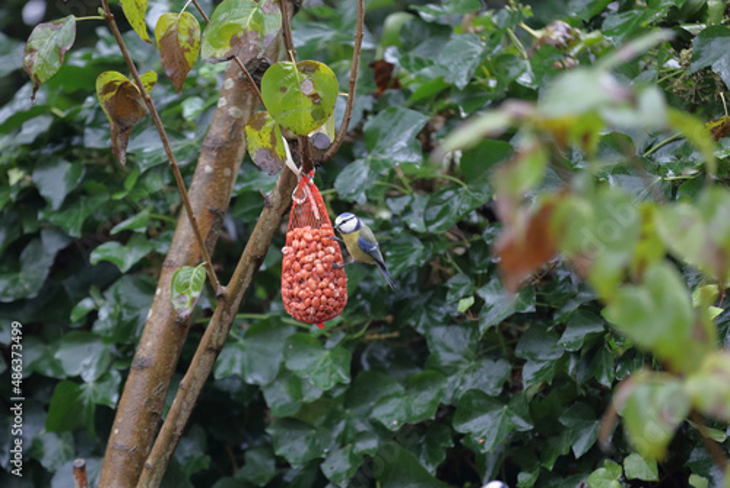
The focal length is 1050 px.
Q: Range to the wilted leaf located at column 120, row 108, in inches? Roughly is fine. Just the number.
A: 50
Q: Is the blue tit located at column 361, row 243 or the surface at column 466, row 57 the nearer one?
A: blue tit located at column 361, row 243
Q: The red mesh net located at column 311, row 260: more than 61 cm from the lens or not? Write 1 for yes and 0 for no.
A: 1
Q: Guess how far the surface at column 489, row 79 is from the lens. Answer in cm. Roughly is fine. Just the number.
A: 176
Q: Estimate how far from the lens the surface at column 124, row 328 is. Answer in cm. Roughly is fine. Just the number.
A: 184
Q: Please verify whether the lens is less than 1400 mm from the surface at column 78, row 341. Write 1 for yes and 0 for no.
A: 0
